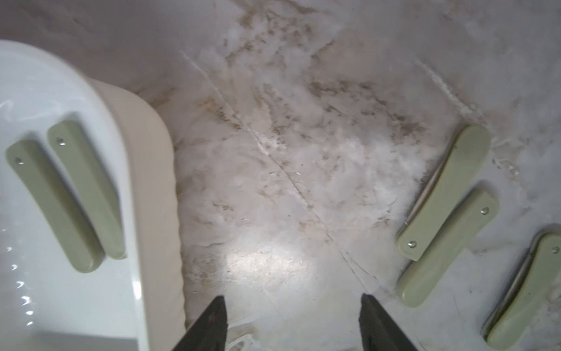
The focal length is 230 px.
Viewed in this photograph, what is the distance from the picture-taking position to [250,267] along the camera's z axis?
19.0cm

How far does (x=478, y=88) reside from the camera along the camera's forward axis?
0.149 meters

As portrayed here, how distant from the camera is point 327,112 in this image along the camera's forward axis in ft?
0.528

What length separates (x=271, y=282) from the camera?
191 millimetres

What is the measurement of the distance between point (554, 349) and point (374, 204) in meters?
0.205

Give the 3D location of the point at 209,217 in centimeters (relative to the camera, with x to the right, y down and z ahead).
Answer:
(-5.4, 3.1, 18.3)

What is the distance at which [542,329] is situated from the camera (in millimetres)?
180

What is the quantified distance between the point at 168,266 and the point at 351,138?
0.149m

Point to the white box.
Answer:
[156, 171]

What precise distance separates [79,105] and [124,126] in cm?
9.6

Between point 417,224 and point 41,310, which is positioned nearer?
point 417,224

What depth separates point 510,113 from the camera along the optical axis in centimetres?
15.1

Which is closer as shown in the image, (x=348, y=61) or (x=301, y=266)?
(x=348, y=61)

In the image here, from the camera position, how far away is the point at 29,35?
16.8cm

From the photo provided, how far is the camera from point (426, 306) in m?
0.186

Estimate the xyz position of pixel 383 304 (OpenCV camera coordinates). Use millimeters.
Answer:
(88, 101, 188)

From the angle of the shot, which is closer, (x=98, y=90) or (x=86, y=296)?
(x=98, y=90)
